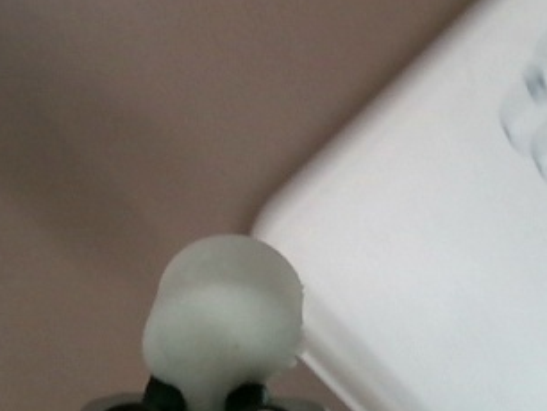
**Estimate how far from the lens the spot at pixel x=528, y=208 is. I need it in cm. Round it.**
28 cm from the camera.

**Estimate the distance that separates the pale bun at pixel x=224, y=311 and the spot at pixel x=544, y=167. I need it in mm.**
~191 mm

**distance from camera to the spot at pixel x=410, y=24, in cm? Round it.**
The depth is 27 cm.

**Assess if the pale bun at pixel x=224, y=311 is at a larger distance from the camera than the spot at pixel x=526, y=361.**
no

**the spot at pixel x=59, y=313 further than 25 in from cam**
no

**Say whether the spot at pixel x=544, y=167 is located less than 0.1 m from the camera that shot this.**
no

